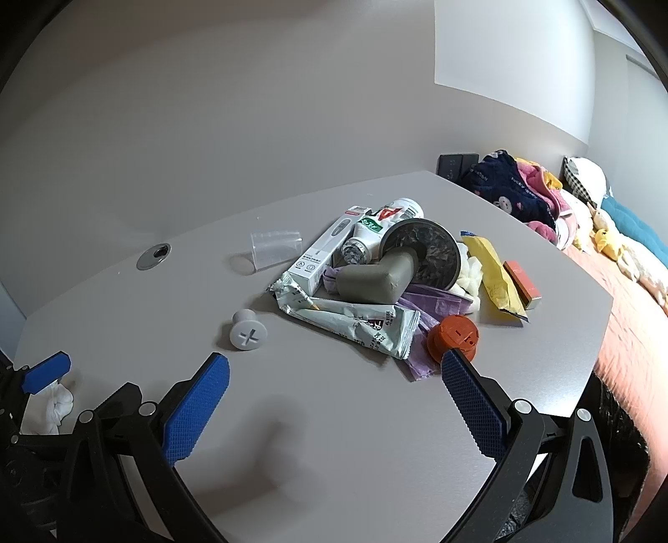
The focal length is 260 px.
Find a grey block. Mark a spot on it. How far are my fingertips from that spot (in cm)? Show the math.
Where the fingertips would meet: pixel (337, 351), depth ≈ 12.9 cm
Grey block: pixel (376, 280), depth ≈ 21.7 cm
Forward = object depth − fingertip depth = 21.7 − 12.9 = 8.8 cm
Right of the fingertips ≈ 3.4 cm
Down from the fingertips ≈ -3.7 cm
Total distance = √(forward² + right² + down²) = √(8.8² + 3.4² + (-3.7)²) = 10.1 cm
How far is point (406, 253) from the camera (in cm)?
23.4
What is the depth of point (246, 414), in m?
0.169
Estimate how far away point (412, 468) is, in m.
0.137
